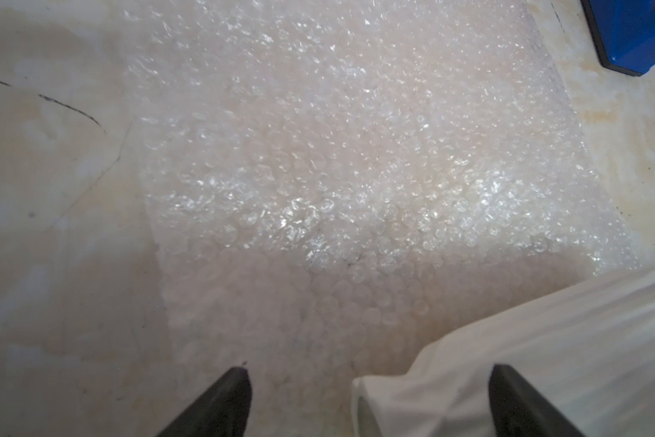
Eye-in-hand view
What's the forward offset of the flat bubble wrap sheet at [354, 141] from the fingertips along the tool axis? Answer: roughly 0.104 m
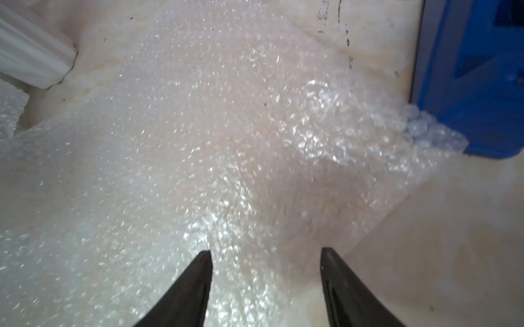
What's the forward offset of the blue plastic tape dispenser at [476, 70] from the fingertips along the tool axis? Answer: roughly 0.043 m
